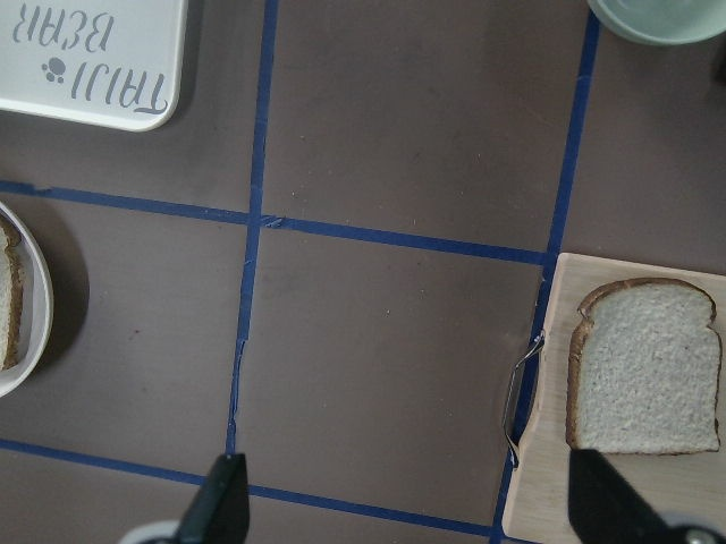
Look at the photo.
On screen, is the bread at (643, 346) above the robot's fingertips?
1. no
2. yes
2
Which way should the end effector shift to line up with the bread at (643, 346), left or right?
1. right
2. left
1
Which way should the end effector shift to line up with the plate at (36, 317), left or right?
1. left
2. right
1
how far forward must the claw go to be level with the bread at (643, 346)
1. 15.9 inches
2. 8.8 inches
2
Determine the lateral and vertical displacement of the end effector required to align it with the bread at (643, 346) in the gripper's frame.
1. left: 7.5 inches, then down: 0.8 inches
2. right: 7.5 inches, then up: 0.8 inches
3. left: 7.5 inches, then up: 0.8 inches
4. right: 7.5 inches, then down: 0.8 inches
4
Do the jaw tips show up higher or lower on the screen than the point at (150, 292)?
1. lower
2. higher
1
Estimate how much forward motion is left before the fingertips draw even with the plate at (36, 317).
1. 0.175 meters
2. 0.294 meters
2
